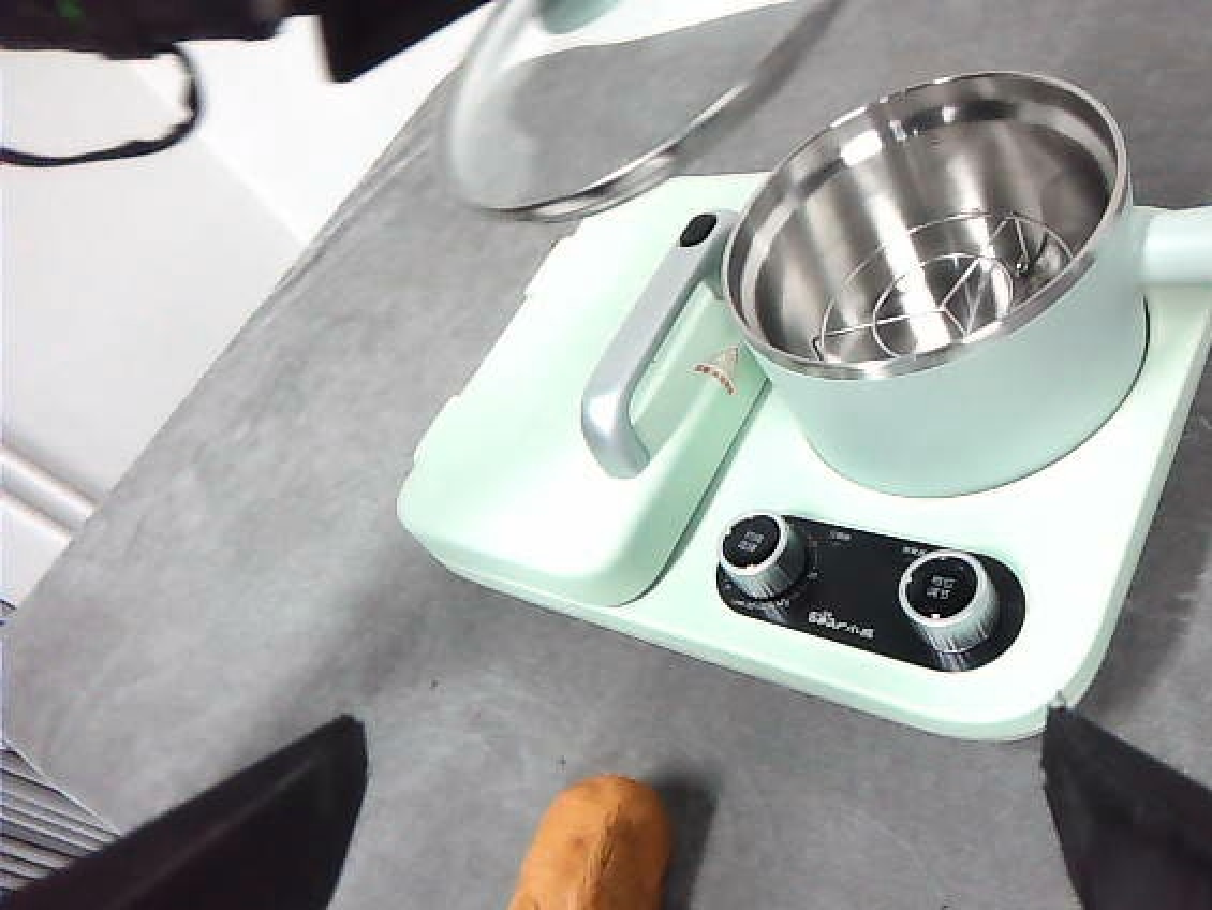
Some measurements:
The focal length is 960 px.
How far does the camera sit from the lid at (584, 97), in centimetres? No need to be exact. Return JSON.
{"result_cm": 85}
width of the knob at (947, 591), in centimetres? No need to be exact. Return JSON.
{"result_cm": 3}
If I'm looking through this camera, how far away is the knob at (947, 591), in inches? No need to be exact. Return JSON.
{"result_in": 14}
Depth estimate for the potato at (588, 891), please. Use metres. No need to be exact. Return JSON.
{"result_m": 0.38}
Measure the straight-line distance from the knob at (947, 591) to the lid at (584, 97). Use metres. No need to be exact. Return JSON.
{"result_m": 0.66}
